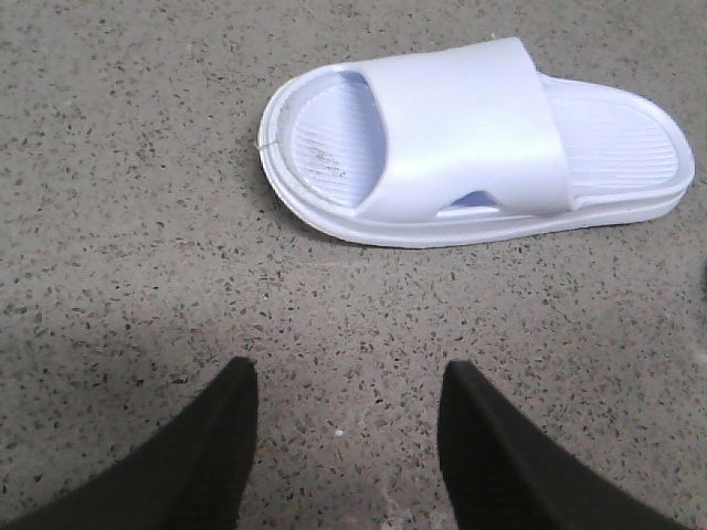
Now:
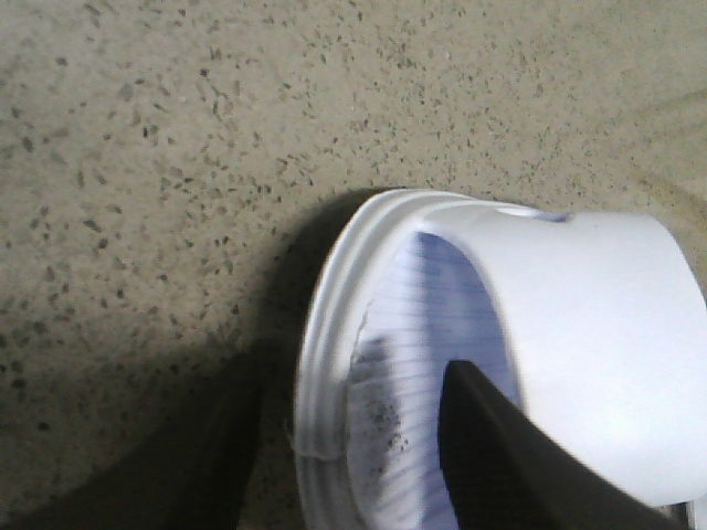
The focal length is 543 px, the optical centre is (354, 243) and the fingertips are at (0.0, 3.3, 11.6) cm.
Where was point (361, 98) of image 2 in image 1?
[321, 35]
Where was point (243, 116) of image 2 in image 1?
[246, 50]
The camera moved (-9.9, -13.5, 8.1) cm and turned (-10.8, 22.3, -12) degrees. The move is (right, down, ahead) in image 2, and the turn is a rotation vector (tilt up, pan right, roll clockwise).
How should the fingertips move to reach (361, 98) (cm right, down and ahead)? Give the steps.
In image 1: (321, 35)
Lens distortion: small
Without the rotation = (321, 35) rotated by (10.8, -22.3, 12) degrees = (145, -149)
Disparity in y = -149 - 98 = -247 px
Pixels from centre = -149 - 243 = -392 px
Depth = (focal length · move down - pixels from centre · move ahead) / disparity = (543 · (-13.5) - (-392) · 8.1) / (-247) = (-7330.5 - (-3175.2)) / (-247) = -4155.3 / (-247) = 16.8 cm
Right of the camera = (x - centre x) · depth / focal length = (361 - 354) · 16.8 / 543 = 0.2 cm
Down from the camera = (y - centre y) · depth / focal length = (98 - 243) · 16.8 / 543 = -4.5 cm
Offset = (right, down, depth) - fingertips = (0.2, -4.5, 16.8) - (0.0, 3.3, 11.6) = (0.2, -7.8, 5.2) cm
Is that point where the fingertips would close? no
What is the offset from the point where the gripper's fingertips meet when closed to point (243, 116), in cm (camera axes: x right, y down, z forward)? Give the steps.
In image 1: (246, 50)
Lens distortion: small
Without the rotation = (246, 50) rotated by (10.8, -22.3, 12) degrees = (40, -172)
Disparity in y = -172 - 116 = -288 px
Pixels from centre = -172 - 243 = -415 px
Depth = (focal length · move down - pixels from centre · move ahead) / disparity = (543 · (-13.5) - (-415) · 8.1) / (-288) = (-7330.5 - (-3361.5)) / (-288) = -3969 / (-288) = 13.8 cm
Right of the camera = (x - centre x) · depth / focal length = (243 - 354) · 13.8 / 543 = -2.8 cm
Down from the camera = (y - centre y) · depth / focal length = (116 - 243) · 13.8 / 543 = -3.2 cm
Offset = (right, down, depth) - fingertips = (-2.8, -3.2, 13.8) - (0.0, 3.3, 11.6) = (-2.8, -6.5, 2.2) cm
Is that point where the fingertips would close? no
